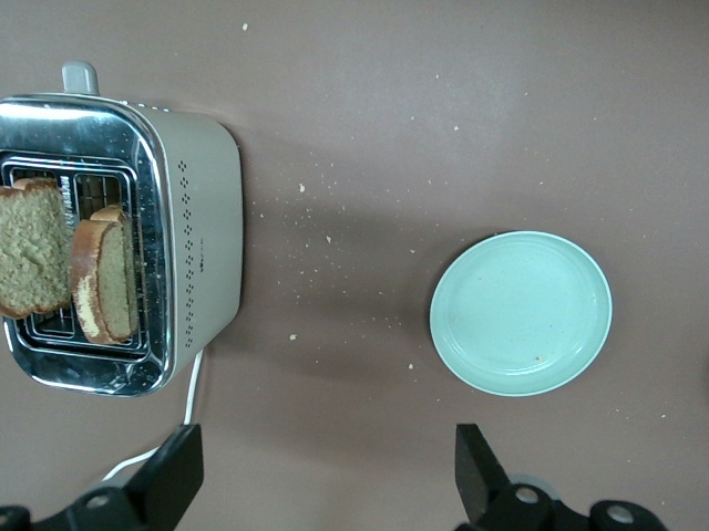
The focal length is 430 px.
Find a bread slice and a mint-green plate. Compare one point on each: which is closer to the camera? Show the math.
Bread slice: at (36, 237), depth ≈ 33.4 cm
Mint-green plate: at (523, 306), depth ≈ 49.8 cm
Comparison: 33.4 < 49.8
Closer: bread slice
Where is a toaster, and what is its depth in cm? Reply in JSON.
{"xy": [163, 163], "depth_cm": 32.3}
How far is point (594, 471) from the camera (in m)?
0.551
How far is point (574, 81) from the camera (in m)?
0.434
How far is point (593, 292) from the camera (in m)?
0.478
